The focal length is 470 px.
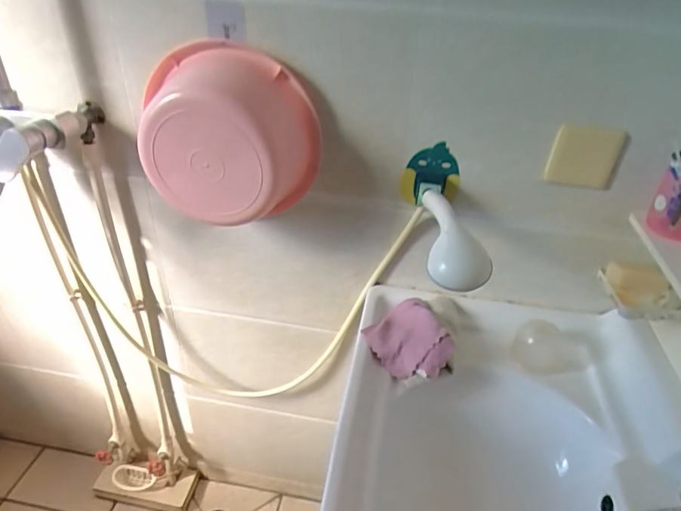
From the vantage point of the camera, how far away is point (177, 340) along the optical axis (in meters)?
1.116

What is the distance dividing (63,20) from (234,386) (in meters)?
0.847

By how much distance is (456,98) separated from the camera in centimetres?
70.8

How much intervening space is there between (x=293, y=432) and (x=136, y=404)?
17.86 inches

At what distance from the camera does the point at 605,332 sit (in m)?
0.845

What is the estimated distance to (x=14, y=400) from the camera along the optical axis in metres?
1.428

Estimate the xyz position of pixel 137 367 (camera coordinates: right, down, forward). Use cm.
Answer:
(-52.7, 29.1, 121.3)

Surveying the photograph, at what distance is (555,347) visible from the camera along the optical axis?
0.796m

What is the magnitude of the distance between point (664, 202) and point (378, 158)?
43.5 centimetres

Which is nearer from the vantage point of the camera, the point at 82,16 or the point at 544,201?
the point at 82,16

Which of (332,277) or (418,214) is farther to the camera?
(332,277)

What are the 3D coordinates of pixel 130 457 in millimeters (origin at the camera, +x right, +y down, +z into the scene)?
(-680, 655, 1514)

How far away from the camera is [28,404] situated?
143.0cm

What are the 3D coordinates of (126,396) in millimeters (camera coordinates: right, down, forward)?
(-600, 395, 1308)

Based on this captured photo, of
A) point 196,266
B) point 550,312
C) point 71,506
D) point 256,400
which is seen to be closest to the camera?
point 550,312

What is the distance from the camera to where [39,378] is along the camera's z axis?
132.3cm

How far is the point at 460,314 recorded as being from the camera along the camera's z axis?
2.787 feet

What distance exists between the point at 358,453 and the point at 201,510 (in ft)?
3.164

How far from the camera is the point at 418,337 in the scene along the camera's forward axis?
764mm

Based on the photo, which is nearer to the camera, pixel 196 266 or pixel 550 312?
pixel 550 312

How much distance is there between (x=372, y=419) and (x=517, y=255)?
38.3 cm

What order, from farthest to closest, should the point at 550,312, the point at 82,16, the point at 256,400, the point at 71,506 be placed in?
the point at 71,506 > the point at 256,400 > the point at 550,312 > the point at 82,16

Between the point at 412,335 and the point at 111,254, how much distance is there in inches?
24.24
